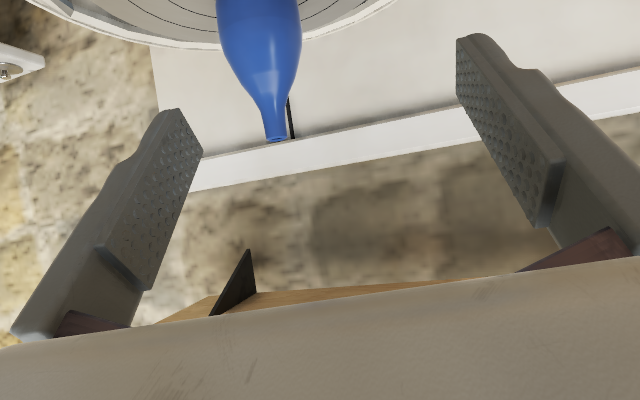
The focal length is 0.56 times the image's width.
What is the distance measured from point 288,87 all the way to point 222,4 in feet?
0.279

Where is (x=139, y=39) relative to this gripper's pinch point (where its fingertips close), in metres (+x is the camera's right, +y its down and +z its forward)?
(-0.217, -0.156, 0.299)

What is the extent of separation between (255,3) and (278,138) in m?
0.111

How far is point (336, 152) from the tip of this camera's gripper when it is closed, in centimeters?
48.6

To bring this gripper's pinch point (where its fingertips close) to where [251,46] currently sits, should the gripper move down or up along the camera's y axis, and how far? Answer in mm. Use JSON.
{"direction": "up", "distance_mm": 88}

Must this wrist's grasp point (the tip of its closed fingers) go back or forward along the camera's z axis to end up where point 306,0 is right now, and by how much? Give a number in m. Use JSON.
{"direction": "forward", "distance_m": 0.231}

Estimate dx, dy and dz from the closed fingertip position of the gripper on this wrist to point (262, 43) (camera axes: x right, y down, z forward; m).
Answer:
(-0.045, -0.090, 0.156)

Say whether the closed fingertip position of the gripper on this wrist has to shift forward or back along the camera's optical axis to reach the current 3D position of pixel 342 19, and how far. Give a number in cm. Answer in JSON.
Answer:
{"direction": "forward", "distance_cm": 33.6}

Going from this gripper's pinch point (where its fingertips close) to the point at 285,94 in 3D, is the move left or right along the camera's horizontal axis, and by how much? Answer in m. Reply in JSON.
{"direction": "left", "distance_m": 0.029}

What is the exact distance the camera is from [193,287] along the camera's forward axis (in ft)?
2.699

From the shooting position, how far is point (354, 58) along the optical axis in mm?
633

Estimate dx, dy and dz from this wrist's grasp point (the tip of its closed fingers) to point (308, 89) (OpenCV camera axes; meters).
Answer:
(-0.019, -0.163, 0.520)

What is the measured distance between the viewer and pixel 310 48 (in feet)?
2.152

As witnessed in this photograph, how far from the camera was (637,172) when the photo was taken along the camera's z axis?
0.067 m

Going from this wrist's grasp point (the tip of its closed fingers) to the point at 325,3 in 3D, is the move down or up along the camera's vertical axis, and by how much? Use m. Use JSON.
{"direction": "up", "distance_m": 0.169}

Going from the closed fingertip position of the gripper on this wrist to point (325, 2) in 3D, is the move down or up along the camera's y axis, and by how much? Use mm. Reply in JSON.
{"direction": "up", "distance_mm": 169}

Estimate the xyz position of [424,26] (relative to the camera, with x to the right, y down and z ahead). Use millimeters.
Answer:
(171, -284, 595)

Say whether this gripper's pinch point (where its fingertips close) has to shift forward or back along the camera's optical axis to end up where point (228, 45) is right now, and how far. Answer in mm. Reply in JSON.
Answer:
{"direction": "forward", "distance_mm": 166}

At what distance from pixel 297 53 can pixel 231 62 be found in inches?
2.29

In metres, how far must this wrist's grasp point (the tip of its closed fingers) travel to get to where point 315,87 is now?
0.542
